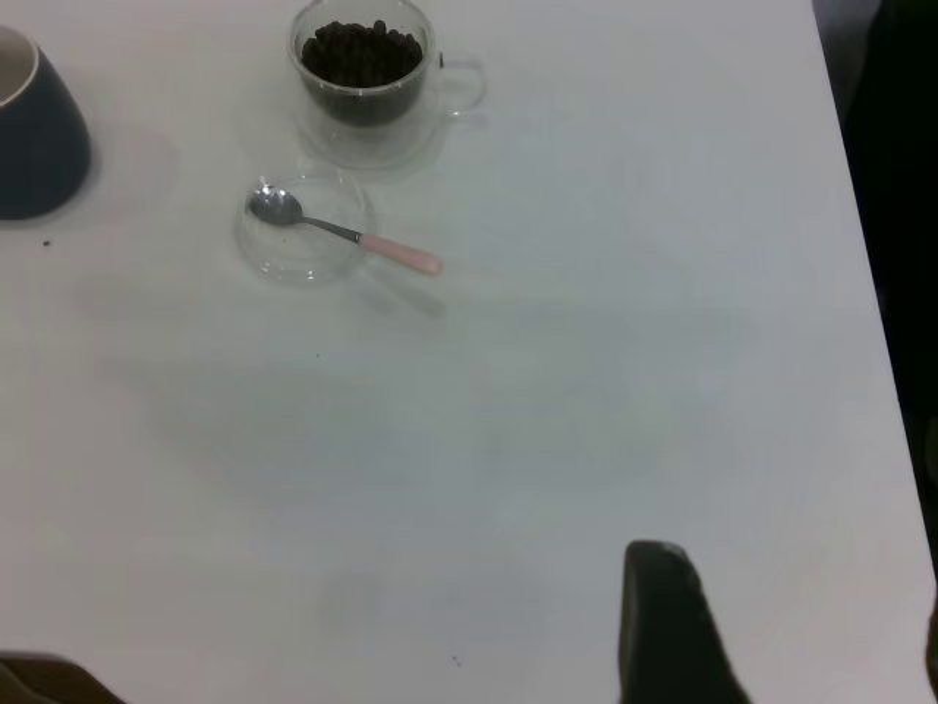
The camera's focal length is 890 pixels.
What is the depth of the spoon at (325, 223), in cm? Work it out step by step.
Real size ≈ 13.0 cm
Edges: (250, 198), (441, 261)
Apparent size = √((441 - 250)² + (261 - 198)²) = 201 px
Distance = focal length · real size / apparent size = 890 · 13.0 / 201 = 57.6 cm
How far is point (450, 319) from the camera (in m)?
0.529
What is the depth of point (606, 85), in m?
0.622
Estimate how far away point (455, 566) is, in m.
0.460
